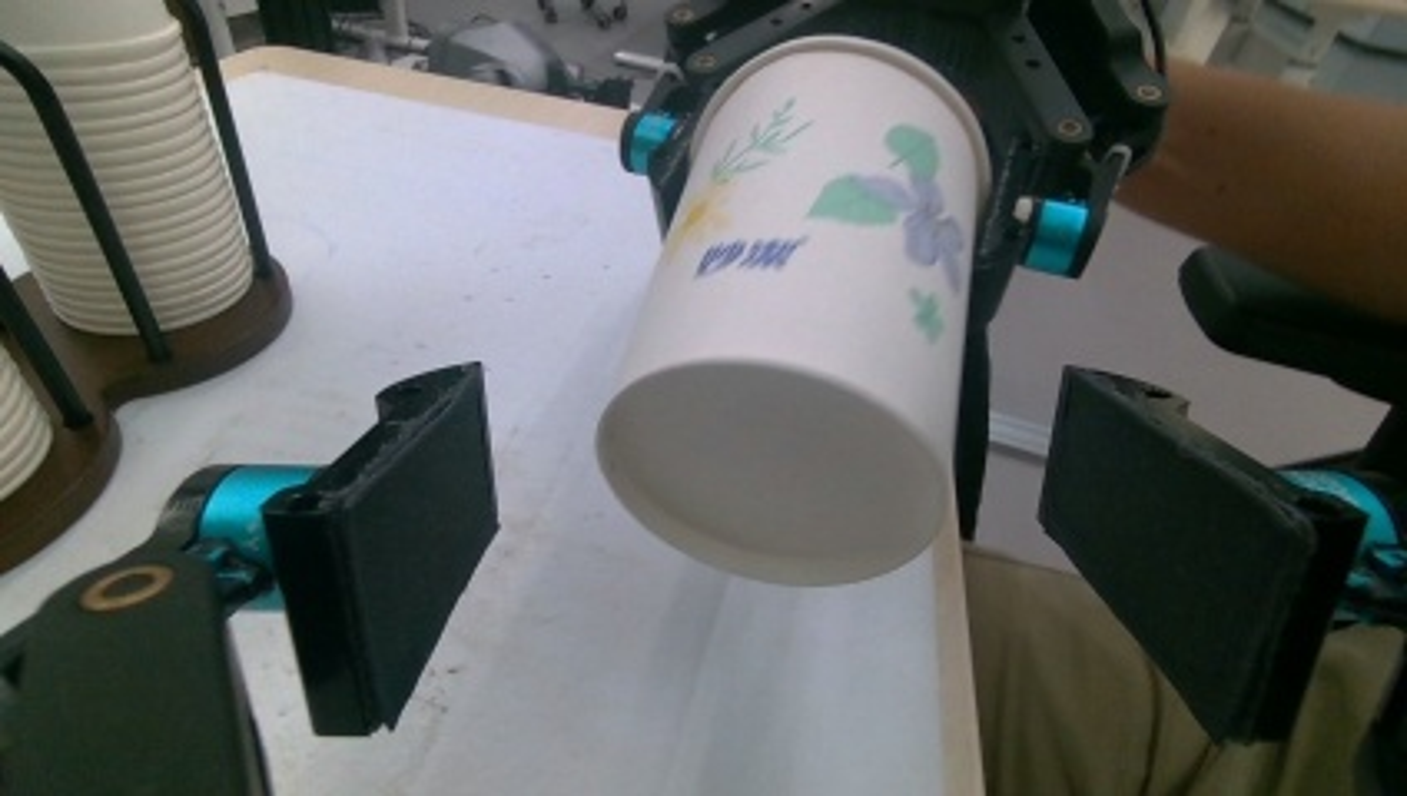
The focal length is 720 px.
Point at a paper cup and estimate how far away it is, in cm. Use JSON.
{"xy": [774, 432], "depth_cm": 10.5}
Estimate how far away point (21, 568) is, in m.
0.22
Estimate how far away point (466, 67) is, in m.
1.89
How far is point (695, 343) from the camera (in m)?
0.10
